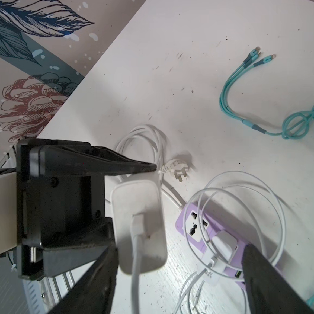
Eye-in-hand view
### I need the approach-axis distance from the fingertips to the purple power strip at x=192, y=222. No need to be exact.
0.15m.

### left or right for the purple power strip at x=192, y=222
Right.

